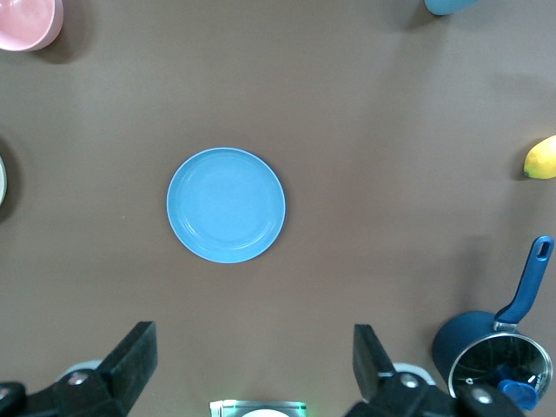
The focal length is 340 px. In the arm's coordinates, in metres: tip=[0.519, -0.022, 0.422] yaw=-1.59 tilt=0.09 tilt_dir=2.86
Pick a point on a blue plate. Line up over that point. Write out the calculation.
Blue plate: at (226, 205)
Spot straight below the gripper: (277, 194)
Offset right in the image ≈ -0.089 m
Offset up in the image ≈ -0.019 m
Image right, in the arm's axes = (cos(yaw), sin(yaw)) = (cos(-1.59), sin(-1.59)) = (-0.019, -1.000)
Image up, in the arm's axes = (-sin(yaw), cos(yaw)) = (1.000, -0.019)
Move = offset right × image right + offset up × image up = -0.089 × (-0.019, -1.000) + (-0.019) × (1.000, -0.019) = (-0.017, 0.089) m
New position = tip + move = (0.519, -0.022) + (-0.017, 0.089) = (0.502, 0.067) m
Distance to move = √((-0.017)² + 0.089²) = 0.091 m
Already lined up (within 0.02 m)? 0.091 ≥ 0.02, so no
